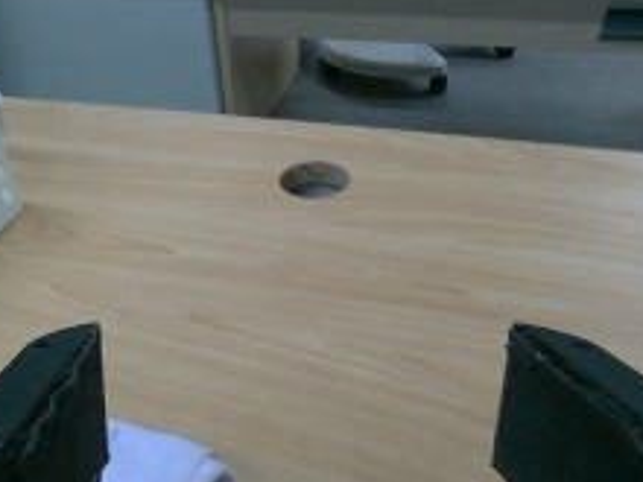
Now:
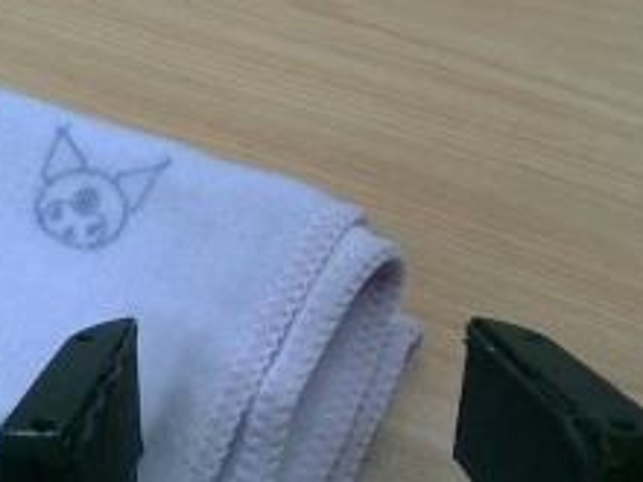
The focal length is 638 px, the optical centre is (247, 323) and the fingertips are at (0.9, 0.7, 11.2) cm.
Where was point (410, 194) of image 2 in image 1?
[254, 431]
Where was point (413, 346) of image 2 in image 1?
out of view
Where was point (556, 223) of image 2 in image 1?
[333, 441]
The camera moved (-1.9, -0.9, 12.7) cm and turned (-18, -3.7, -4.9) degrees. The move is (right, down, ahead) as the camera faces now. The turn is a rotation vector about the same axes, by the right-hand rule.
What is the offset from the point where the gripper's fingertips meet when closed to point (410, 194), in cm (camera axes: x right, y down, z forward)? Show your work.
Same point in image 1: (254, 431)
Lens distortion: small
With the camera's turn undone = (254, 431) rotated by (18, 3.7, 4.9) degrees = (295, 231)
Disparity in x = 295 - 410 = -115 px
Pixels from centre = 295 - 247 = 48 px
Depth = (focal length · move right - pixels from centre · move ahead) / disparity = (638 · (-1.9) - 48 · 12.7) / (-115) = (-1212.2 - 609.6) / (-115) = -1821.8 / (-115) = 15.8 cm
Right of the camera = (x - centre x) · depth / focal length = (410 - 247) · 15.8 / 638 = 4.0 cm
Down from the camera = (y - centre y) · depth / focal length = (194 - 323) · 15.8 / 638 = -3.2 cm
Offset = (right, down, depth) - fingertips = (4.0, -3.2, 15.8) - (0.9, 0.7, 11.2) = (3.1, -3.9, 4.6) cm
Would the fingertips close on that exact spot? no
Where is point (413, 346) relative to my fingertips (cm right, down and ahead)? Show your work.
Same point in image 1: out of view, so can't triangulate
Depth ≈ 12.9 cm
Right of the camera = (x - centre x) · depth / focal length = (413 - 247) · 12.9 / 638 = 3.4 cm
Down from the camera = (y - centre y) · depth / focal length = (346 - 323) · 12.9 / 638 = 0.5 cm
Offset = (right, down, depth) - fingertips = (3.4, 0.5, 12.9) - (0.9, 0.7, 11.2) = (2.5, -0.2, 1.7) cm
Would the fingertips close on that exact spot? no
